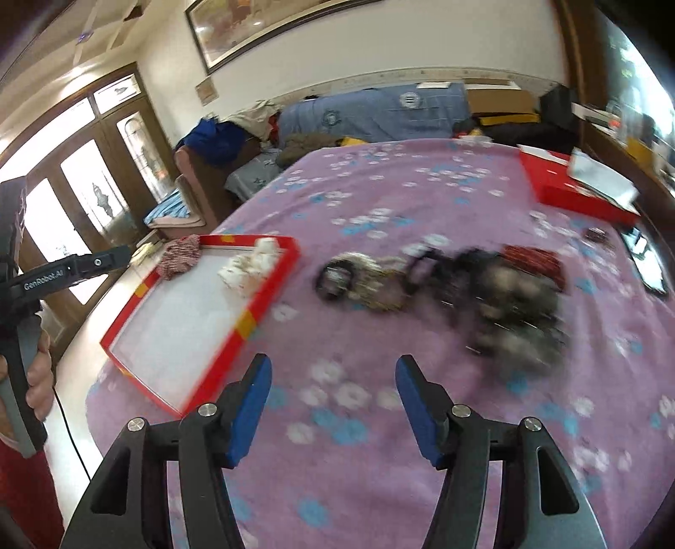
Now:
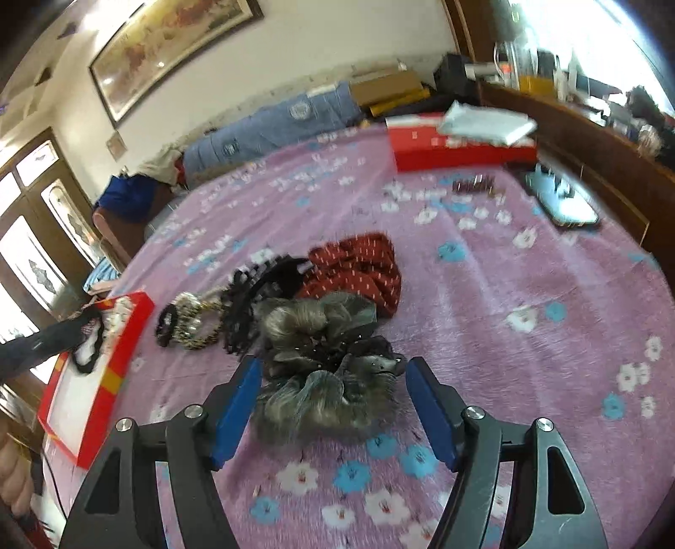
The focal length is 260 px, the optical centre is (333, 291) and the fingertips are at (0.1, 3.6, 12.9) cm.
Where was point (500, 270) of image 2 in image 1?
[612, 309]
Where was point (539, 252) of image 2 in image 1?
[633, 304]
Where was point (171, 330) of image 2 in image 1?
[348, 287]
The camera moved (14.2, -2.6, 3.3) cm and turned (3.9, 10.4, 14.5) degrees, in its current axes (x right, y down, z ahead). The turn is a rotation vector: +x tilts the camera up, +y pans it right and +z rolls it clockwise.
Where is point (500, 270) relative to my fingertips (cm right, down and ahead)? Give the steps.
Same point in image 1: (612, 309)
Lens distortion: too large to triangulate
Estimated depth ≈ 18.4 cm
Right of the camera ≈ 14.0 cm
Down from the camera ≈ -1.8 cm
From the fingertips = (right, down, depth) - fingertips = (14.0, -1.8, 18.4) - (0.1, 3.6, 12.9) = (13.9, -5.4, 5.5) cm
Would closing now pinch that exact spot? no
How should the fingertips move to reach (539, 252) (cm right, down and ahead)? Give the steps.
Same point in image 1: (633, 304)
Lens distortion: too large to triangulate
Estimated depth ≈ 17.9 cm
Right of the camera ≈ 18.7 cm
Down from the camera ≈ -3.5 cm
From the fingertips = (right, down, depth) - fingertips = (18.7, -3.5, 17.9) - (0.1, 3.6, 12.9) = (18.6, -7.1, 5.0) cm
Would closing now pinch that exact spot? no
